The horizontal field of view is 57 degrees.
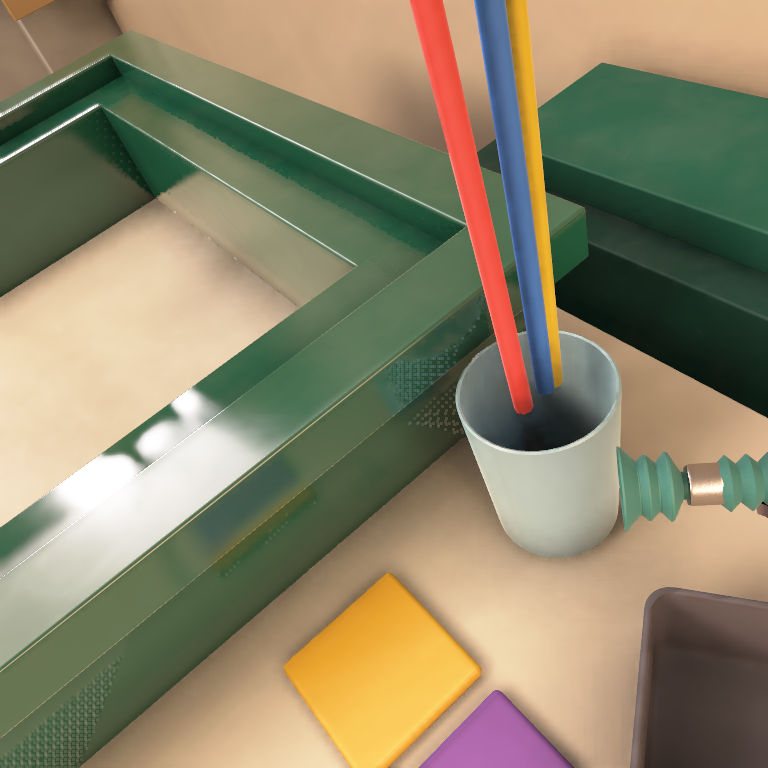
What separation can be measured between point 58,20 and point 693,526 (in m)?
1.819

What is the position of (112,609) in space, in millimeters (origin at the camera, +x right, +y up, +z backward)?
(-101, -84, -263)

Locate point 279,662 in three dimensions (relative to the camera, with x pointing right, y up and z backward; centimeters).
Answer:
(-5.2, -13.7, -34.7)

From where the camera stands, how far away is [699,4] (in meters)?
0.523

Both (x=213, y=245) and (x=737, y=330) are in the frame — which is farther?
(x=213, y=245)

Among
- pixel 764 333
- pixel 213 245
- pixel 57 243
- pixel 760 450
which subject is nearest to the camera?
pixel 760 450

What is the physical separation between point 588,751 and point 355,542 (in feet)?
0.494

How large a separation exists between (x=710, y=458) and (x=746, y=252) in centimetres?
13.6

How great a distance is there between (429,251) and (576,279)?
7.30 inches

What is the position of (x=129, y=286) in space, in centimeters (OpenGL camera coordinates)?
(-22.1, 8.5, -61.1)

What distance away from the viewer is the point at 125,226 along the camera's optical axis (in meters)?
0.684

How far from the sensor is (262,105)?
1.609 ft

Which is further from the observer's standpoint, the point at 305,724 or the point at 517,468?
the point at 305,724

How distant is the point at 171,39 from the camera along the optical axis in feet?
4.839

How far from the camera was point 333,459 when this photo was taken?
299 millimetres

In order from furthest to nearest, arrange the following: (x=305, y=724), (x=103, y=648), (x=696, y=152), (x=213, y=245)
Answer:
1. (x=213, y=245)
2. (x=696, y=152)
3. (x=305, y=724)
4. (x=103, y=648)

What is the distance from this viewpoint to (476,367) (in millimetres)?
315

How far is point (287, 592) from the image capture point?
372mm

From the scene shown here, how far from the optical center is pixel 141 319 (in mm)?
573

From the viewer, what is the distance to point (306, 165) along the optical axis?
1.469 ft

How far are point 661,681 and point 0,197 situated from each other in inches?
24.77

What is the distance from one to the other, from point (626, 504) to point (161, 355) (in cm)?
41.7
